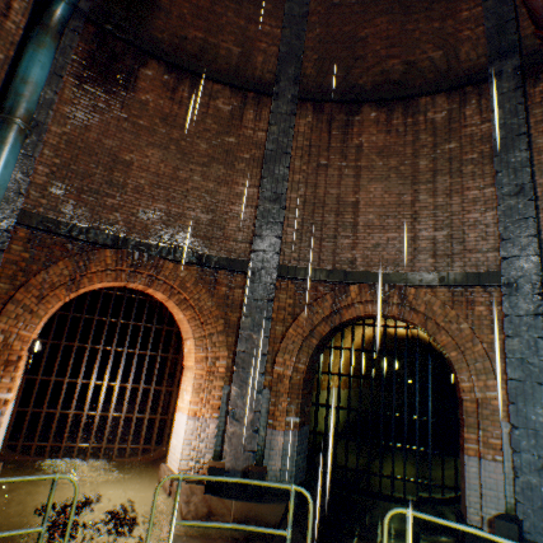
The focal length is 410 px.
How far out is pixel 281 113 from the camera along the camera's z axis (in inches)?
413

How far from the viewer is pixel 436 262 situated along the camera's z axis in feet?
29.2

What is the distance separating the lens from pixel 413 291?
29.0 ft

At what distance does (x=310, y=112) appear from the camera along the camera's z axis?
35.2 feet

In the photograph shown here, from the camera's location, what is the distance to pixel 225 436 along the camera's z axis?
878 cm

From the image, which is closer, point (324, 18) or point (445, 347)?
point (445, 347)

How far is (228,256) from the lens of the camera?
9.74m

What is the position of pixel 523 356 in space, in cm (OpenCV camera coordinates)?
(458, 151, 743)

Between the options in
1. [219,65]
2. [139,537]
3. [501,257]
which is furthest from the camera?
[219,65]

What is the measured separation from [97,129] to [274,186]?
423 centimetres

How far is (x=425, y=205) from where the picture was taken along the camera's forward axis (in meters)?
9.31

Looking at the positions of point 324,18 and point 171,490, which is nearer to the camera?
point 171,490

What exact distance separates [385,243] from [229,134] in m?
4.87

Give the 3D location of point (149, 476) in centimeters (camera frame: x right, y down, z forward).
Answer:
(-276, 460, 992)

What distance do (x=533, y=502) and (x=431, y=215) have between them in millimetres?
5568

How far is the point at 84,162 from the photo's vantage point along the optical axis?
872 centimetres

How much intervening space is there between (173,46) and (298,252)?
6.28m

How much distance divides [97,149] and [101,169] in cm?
47

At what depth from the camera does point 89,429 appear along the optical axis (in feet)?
51.4

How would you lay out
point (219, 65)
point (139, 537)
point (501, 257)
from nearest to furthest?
point (139, 537), point (501, 257), point (219, 65)

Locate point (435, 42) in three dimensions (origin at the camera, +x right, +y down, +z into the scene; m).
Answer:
(4.35, -6.07, 10.06)

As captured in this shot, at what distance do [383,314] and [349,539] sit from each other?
4.27 metres
